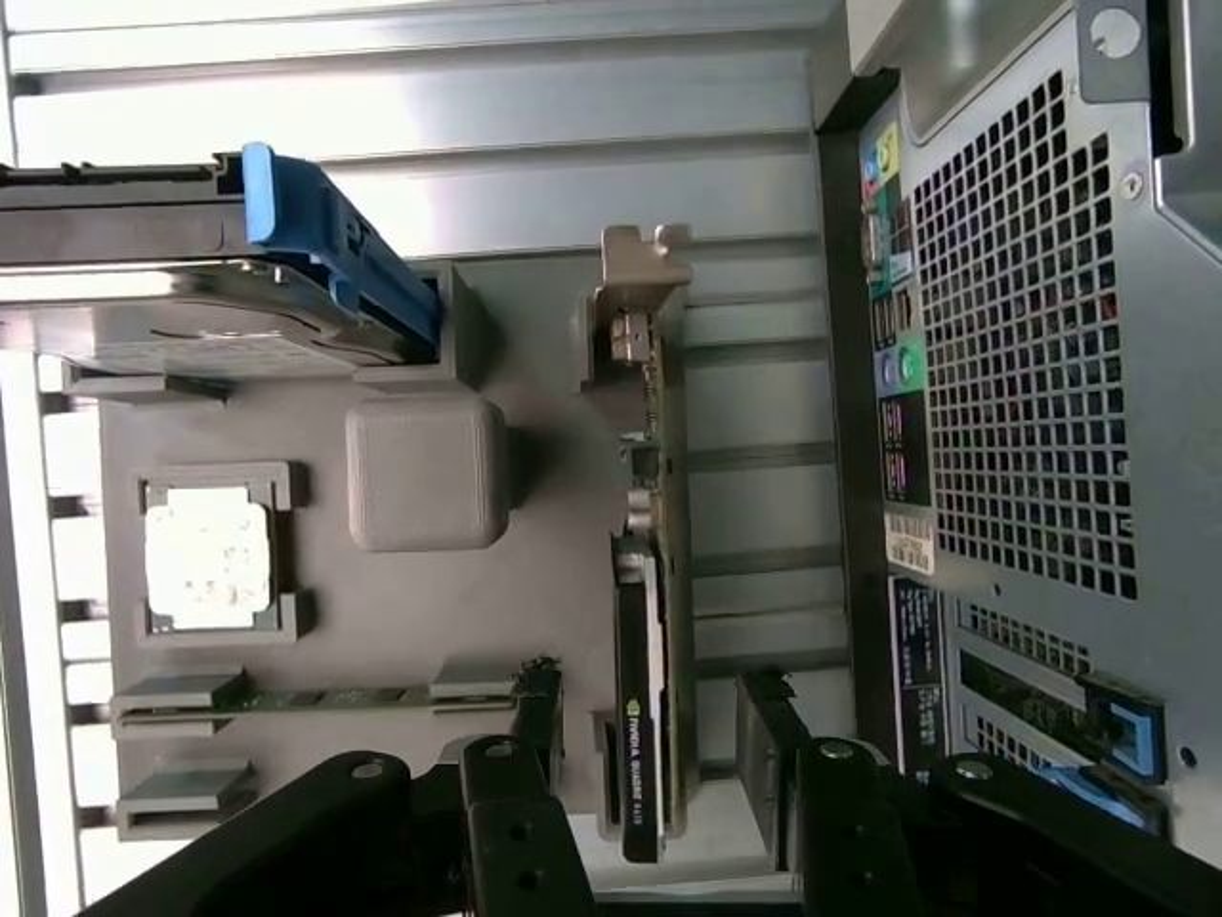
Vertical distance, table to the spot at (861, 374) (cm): 2
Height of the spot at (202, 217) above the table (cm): 15
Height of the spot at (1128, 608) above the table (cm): 14
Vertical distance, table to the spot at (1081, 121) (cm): 14
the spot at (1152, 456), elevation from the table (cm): 15
